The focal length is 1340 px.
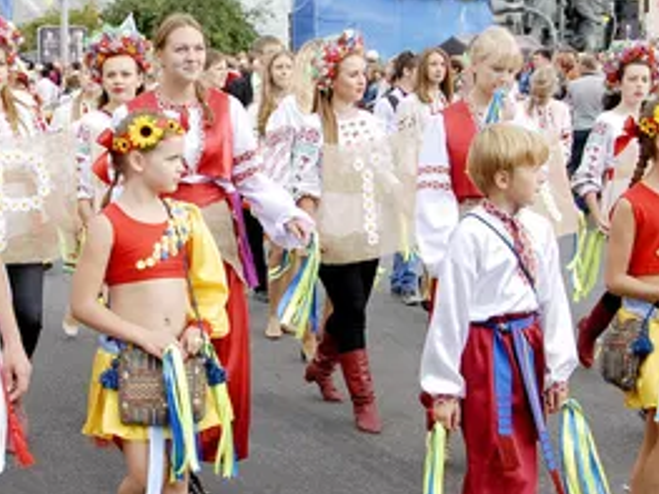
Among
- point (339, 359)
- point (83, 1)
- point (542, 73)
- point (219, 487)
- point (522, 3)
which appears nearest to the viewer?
point (219, 487)

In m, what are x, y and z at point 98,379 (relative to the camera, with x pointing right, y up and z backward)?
(-0.74, -0.43, -4.30)

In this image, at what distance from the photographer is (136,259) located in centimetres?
429

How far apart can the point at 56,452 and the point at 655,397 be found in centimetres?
302

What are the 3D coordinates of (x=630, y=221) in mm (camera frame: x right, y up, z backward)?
(1046, 87, -4680)

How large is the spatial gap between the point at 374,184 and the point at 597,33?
1242 inches

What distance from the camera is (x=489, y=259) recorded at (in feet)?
13.7

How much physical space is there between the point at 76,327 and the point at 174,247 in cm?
530

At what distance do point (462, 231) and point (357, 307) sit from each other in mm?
2934

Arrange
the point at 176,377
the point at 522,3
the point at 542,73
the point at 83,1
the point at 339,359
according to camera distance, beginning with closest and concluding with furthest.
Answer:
the point at 176,377 < the point at 339,359 < the point at 542,73 < the point at 522,3 < the point at 83,1

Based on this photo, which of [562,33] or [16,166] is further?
[562,33]

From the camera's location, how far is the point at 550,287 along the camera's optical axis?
4256mm

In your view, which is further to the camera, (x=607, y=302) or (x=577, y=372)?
(x=577, y=372)

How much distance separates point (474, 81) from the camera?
6123 millimetres

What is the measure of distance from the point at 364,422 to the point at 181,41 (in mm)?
2326

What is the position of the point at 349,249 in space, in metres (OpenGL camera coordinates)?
(0.11, -0.01, -7.21)

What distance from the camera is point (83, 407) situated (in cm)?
729

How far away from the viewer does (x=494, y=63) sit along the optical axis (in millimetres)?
6014

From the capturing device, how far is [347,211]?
24.2 feet

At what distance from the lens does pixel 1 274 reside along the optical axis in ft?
13.1

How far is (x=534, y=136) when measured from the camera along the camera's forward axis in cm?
422

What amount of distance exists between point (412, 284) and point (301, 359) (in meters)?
2.49

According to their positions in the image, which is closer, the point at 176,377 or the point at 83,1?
the point at 176,377
